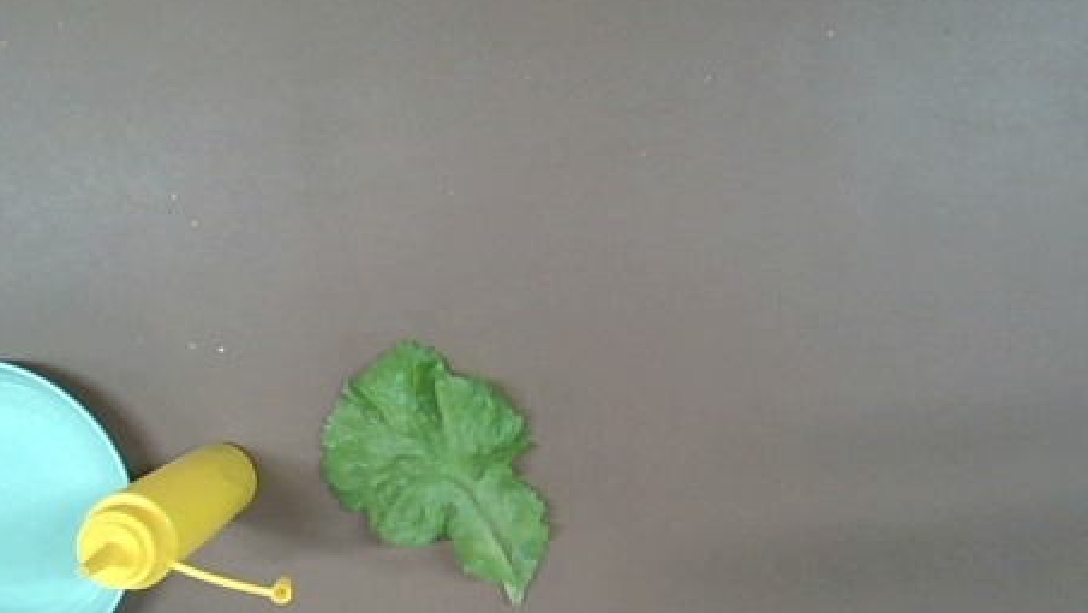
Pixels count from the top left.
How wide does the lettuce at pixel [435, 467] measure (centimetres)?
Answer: About 14.5 cm, judging by the image.
